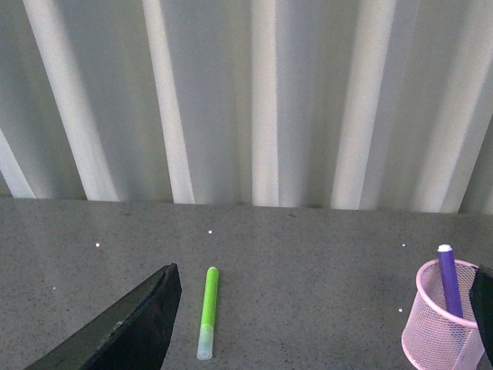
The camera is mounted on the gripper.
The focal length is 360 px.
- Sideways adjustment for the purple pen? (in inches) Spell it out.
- right six inches
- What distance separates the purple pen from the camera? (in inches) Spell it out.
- fifteen inches
